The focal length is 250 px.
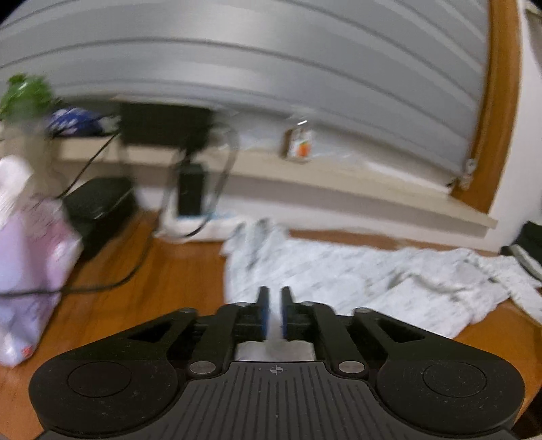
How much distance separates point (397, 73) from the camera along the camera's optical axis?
398mm

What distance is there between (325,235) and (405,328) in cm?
34.9

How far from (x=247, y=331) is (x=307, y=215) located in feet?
1.16

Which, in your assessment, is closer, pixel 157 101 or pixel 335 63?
pixel 157 101

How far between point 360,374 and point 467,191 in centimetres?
69.9

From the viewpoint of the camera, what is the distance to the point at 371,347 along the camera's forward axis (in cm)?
7.1

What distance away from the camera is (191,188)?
29.2 cm

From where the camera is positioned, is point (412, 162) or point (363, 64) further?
point (412, 162)

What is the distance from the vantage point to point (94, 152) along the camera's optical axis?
10.79 inches

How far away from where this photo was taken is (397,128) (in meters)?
0.46

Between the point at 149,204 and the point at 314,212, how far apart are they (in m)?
0.27

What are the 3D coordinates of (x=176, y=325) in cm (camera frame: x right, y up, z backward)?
(-3.5, -3.2, -7.7)

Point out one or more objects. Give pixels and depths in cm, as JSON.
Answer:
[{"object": "wooden table", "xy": [152, 270], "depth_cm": 24.3}, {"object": "white patterned cotton garment", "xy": [338, 270], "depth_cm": 29.5}]

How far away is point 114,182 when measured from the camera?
289 millimetres

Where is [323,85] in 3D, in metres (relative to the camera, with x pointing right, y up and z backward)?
(0.079, 0.258, -0.392)

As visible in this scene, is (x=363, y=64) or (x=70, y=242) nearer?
(x=70, y=242)

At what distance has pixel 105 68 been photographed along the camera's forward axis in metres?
0.29

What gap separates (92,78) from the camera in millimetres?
292
